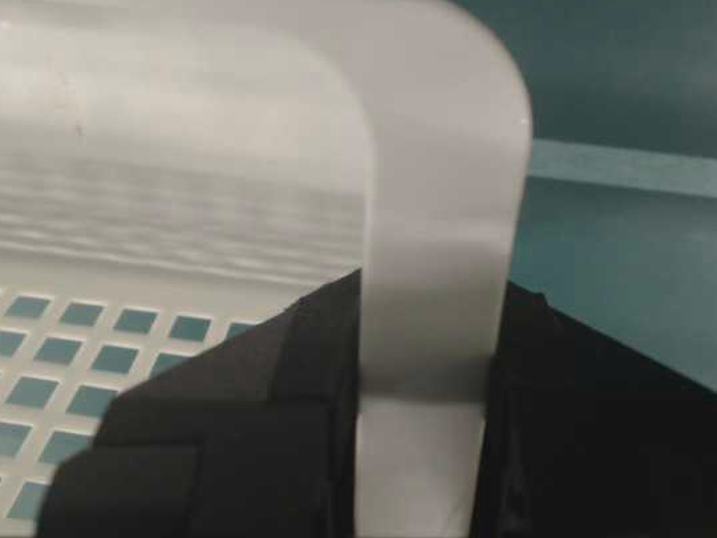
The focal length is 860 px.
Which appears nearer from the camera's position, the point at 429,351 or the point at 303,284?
the point at 429,351

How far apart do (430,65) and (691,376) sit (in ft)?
0.702

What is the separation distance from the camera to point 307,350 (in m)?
0.110

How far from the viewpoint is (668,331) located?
0.271 meters

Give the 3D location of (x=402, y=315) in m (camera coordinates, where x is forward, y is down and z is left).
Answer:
(0.116, 0.006, -0.006)

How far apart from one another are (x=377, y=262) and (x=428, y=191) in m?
0.012

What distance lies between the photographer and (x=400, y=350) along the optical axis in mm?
119

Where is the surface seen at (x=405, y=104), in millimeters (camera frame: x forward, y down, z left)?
(101, -19, -6)

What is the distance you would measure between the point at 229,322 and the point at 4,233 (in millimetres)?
79

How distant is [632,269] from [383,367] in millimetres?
162

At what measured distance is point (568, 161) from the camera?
0.807 feet

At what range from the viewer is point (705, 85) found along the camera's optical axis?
22.8 centimetres

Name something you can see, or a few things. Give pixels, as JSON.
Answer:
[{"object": "basket", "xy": [159, 144]}]

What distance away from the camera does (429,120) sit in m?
0.102

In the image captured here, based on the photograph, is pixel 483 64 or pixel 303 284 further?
pixel 303 284

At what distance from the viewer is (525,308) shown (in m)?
0.128

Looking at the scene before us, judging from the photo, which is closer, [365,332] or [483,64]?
[483,64]

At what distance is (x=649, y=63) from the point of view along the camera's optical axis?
22.7cm
